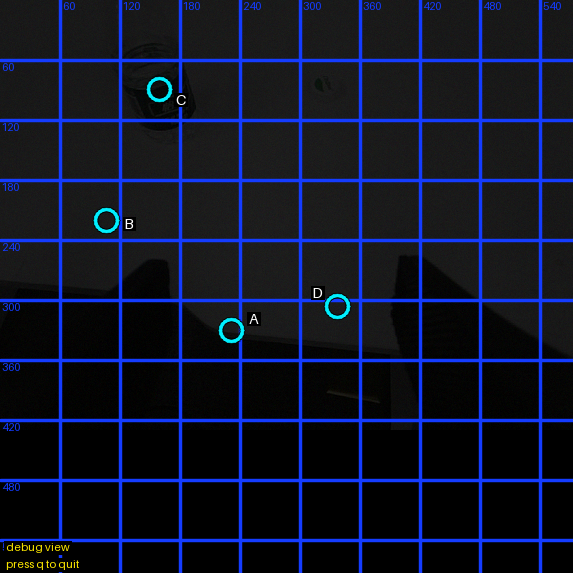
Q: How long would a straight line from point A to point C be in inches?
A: About 8.3 inches.
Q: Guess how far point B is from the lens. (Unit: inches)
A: About 15.4 inches.
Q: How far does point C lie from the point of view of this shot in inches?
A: About 14.9 inches.
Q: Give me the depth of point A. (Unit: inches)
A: About 13.3 inches.
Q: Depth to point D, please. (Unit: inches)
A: About 13.6 inches.
